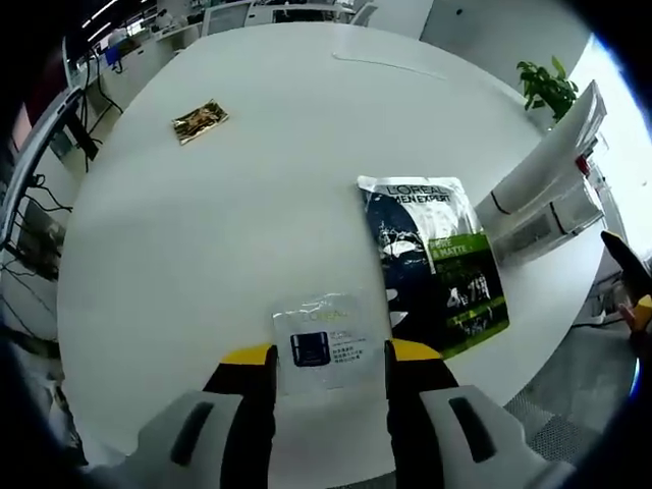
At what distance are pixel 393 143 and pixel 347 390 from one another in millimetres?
229

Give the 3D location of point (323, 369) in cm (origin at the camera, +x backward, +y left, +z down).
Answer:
(-12.1, 0.4, 7.9)

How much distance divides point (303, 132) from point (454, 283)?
19.6 centimetres

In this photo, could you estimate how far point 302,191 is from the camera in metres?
0.168

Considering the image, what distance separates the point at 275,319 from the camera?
130mm

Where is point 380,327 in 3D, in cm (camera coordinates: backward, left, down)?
(-13.4, -3.4, 5.6)

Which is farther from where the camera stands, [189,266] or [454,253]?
[454,253]

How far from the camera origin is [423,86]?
0.971 feet

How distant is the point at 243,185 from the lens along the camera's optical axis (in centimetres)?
16.5

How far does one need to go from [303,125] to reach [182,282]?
186 millimetres

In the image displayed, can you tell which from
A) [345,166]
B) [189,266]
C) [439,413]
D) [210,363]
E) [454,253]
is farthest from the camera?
[345,166]

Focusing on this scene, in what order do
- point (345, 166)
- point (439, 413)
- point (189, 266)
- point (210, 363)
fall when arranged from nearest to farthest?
point (439, 413)
point (210, 363)
point (189, 266)
point (345, 166)

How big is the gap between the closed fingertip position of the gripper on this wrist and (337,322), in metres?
0.012

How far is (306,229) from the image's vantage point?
0.156m

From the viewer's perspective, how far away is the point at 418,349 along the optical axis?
0.085 m

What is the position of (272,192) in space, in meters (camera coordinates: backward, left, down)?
(-0.165, 0.046, -0.042)

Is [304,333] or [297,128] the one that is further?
[297,128]

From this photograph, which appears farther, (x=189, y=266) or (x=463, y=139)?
(x=463, y=139)

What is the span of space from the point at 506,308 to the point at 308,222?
0.197 meters

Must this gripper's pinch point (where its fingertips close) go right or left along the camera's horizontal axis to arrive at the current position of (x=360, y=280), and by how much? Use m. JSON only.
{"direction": "right", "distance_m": 0.023}

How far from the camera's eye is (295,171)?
0.175 m

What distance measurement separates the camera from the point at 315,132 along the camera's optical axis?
7.77 inches

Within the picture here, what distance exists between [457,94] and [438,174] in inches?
12.86

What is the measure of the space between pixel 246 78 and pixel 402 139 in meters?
0.255

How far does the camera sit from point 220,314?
126mm

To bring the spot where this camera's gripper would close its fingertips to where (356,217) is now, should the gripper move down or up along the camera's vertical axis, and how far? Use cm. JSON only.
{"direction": "up", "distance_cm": 7.1}

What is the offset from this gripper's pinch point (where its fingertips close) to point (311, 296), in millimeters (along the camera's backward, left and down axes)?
(-14, 10, -16)
